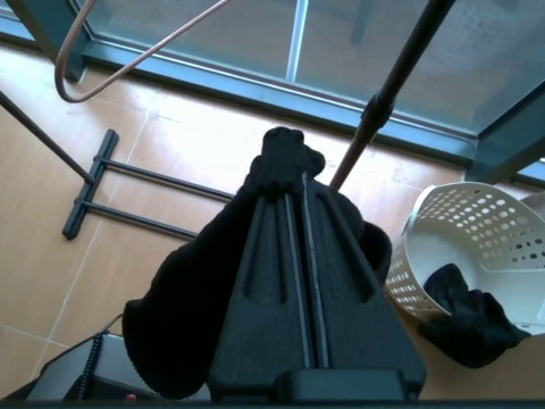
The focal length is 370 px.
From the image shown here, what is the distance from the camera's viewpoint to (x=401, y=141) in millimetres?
1331

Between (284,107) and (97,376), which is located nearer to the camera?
(97,376)

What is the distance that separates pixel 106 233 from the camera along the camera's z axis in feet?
3.95

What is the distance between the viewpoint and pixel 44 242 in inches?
46.38

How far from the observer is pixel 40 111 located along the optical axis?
1311mm

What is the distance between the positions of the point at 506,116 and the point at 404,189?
38.5cm

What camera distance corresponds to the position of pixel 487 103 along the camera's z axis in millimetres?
1188

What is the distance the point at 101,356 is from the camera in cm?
84.5

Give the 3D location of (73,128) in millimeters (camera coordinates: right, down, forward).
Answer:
(-720, -274, 1302)

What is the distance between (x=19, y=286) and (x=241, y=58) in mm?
1089

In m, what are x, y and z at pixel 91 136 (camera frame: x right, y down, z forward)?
(-0.651, -0.244, 1.299)

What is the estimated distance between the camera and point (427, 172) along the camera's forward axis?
1.35 meters

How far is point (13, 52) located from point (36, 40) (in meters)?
0.29

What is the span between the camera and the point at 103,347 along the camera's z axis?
0.86 metres

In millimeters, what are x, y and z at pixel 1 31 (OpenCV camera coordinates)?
(-1003, -642, 1318)

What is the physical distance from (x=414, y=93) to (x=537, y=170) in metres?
0.51

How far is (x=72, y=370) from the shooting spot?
32.70 inches

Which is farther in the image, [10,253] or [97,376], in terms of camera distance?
[10,253]

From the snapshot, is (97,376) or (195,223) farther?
(195,223)

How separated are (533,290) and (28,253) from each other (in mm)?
1499

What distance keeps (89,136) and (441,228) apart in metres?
1.26
